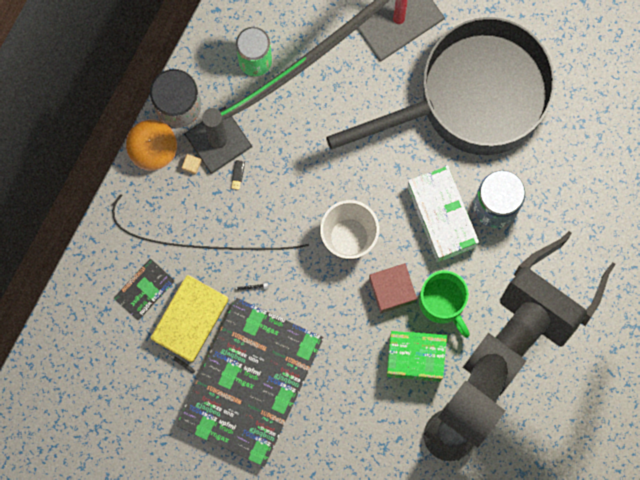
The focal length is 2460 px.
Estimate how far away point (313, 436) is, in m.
3.814
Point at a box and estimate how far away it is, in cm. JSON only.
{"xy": [416, 356], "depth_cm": 375.1}
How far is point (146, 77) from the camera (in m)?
4.671
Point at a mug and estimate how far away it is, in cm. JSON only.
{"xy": [445, 299], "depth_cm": 383.6}
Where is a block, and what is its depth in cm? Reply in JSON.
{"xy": [191, 164], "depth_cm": 384.5}
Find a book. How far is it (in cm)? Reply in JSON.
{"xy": [250, 381], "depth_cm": 379.8}
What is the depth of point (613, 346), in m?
3.829
